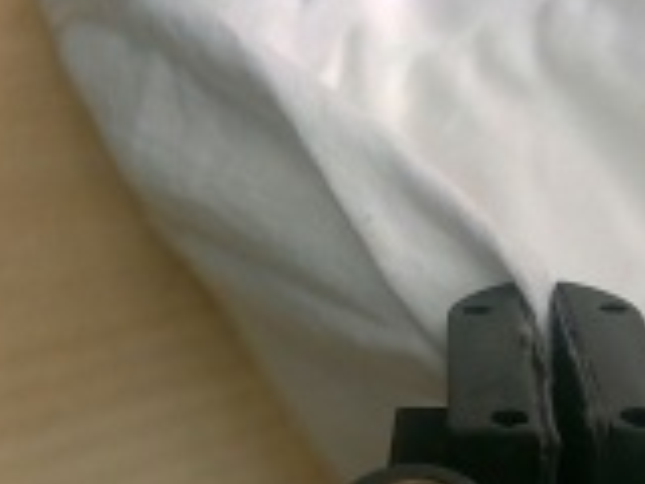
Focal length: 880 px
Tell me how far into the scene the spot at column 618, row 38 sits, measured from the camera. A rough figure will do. Looking through the camera, the spot at column 618, row 38 is about 27 cm away.
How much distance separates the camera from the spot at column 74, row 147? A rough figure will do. The distance from the camera to the spot at column 74, row 147 is 28 cm.
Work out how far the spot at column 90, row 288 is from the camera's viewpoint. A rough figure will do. Looking through the camera, the spot at column 90, row 288 is about 24 cm away.
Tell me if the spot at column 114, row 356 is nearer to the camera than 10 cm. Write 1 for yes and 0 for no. 0
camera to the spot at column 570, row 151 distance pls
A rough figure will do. The camera is separated from the spot at column 570, row 151 by 25 cm.
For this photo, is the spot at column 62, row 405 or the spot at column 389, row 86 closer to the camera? The nearer to the camera, of the spot at column 62, row 405 and the spot at column 389, row 86, is the spot at column 62, row 405.
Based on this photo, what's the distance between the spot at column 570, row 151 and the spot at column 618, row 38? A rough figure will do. The direct distance between the spot at column 570, row 151 and the spot at column 618, row 38 works out to 5 cm.
